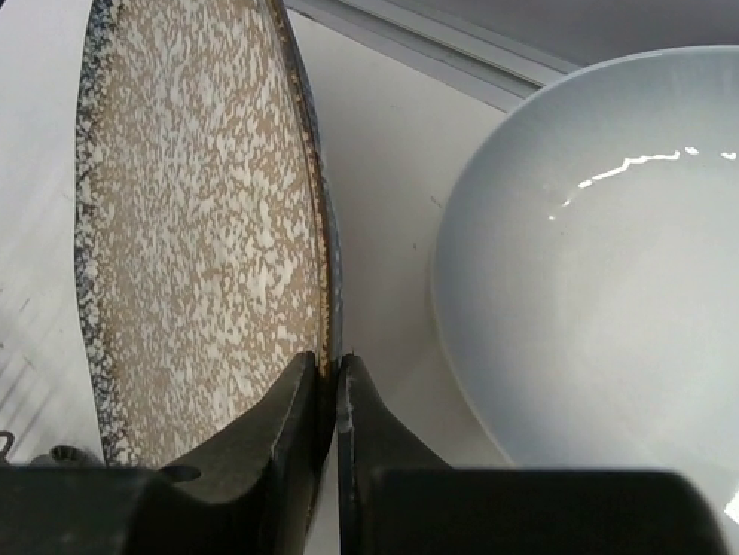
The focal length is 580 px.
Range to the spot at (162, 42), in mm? 225 millimeters
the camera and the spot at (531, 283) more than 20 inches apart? no
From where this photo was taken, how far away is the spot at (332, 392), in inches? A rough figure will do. 5 inches
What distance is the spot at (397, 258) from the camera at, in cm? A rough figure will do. 28 centimeters
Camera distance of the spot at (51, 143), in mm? 391 millimeters
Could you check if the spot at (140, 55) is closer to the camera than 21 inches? yes
